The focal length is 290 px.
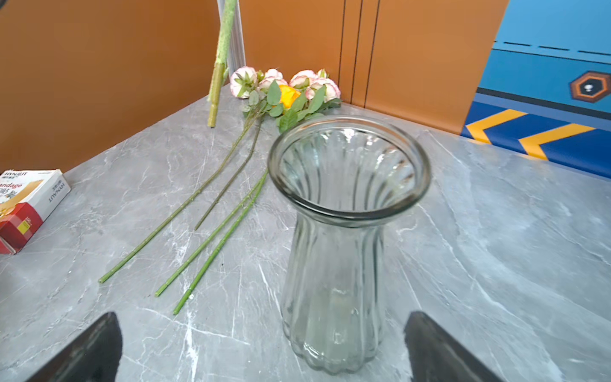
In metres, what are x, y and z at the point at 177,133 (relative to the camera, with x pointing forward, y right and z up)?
(0.597, -0.287, 0.119)

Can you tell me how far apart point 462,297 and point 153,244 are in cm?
39.6

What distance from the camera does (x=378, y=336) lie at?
31.8 centimetres

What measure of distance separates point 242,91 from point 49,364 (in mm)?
680

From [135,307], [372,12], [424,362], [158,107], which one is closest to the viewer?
[424,362]

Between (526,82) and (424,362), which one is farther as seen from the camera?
(526,82)

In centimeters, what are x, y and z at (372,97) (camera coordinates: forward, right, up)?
(68.6, 15.0, 20.8)

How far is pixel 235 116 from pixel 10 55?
42.4 centimetres

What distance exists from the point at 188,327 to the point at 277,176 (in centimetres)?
24.2

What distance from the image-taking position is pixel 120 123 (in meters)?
0.62

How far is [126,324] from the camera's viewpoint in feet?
1.06

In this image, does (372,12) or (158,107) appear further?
(158,107)

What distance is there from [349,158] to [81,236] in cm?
42.6

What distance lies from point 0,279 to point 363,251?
485 mm

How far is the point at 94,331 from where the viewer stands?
0.256 feet

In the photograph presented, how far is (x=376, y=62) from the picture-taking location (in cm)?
63.3

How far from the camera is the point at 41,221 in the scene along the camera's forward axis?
41.1 centimetres

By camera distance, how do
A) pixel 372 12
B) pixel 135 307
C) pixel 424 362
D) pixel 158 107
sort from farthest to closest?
pixel 158 107 > pixel 372 12 > pixel 135 307 > pixel 424 362

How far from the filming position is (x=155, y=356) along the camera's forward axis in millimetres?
302

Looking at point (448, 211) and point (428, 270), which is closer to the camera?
point (428, 270)

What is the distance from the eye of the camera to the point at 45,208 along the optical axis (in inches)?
16.50

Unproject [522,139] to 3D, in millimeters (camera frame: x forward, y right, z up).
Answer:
(575, 382, 91)

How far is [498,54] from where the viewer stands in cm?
51.9
